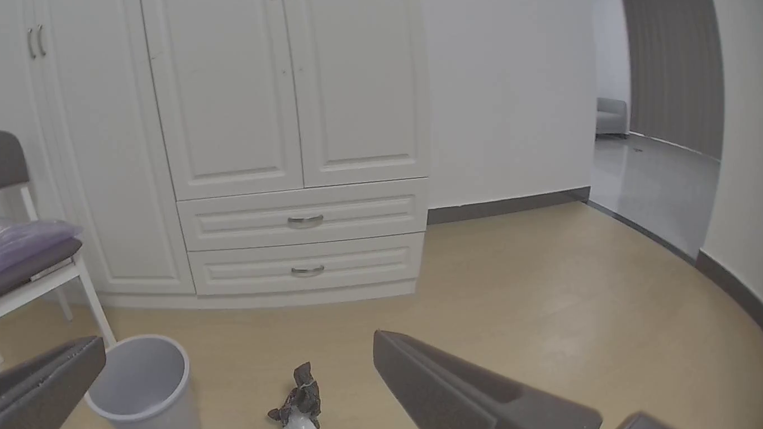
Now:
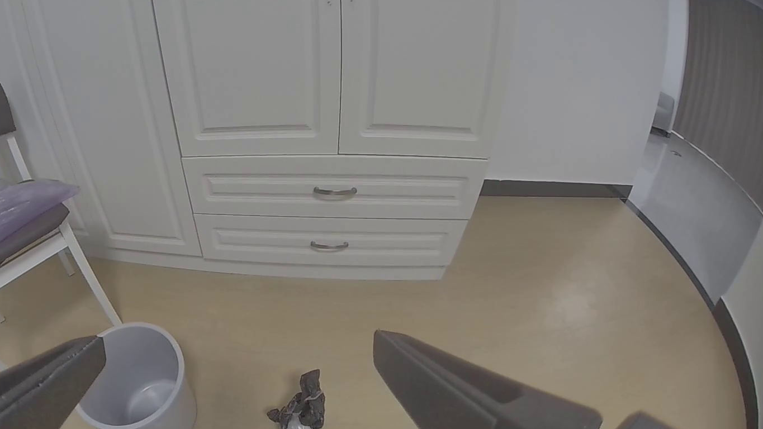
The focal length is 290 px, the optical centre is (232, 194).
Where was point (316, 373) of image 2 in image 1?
[307, 365]
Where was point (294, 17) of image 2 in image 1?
[259, 84]
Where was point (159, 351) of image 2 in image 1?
[164, 358]
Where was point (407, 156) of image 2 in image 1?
[360, 183]
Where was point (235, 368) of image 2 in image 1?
[234, 385]
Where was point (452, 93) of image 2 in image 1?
[387, 128]
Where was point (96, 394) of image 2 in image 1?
[106, 405]
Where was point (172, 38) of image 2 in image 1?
[168, 104]
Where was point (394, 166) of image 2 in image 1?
[351, 193]
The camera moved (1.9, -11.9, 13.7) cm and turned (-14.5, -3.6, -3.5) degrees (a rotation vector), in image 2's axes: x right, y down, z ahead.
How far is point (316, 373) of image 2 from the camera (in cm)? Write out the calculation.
Same point in image 1: (307, 365)
Lens distortion: too large to triangulate
Estimated depth ≈ 50.6 cm
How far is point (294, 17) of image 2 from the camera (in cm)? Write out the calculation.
Same point in image 1: (259, 84)
Lens distortion: too large to triangulate
Estimated depth ≈ 52.8 cm
